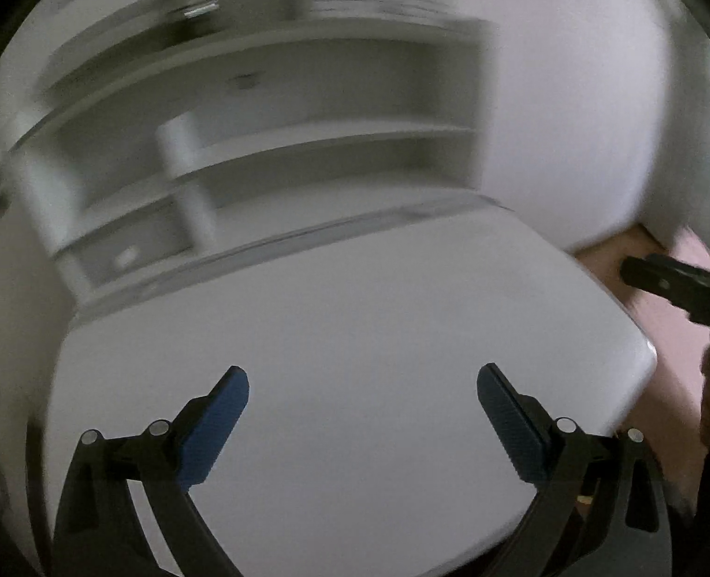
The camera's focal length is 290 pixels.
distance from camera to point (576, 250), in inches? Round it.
51
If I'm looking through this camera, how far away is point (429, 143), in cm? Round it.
54
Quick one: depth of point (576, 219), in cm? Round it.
107
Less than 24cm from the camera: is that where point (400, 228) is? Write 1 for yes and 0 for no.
0
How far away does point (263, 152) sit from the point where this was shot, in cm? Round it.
32
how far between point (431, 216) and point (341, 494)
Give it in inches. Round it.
15
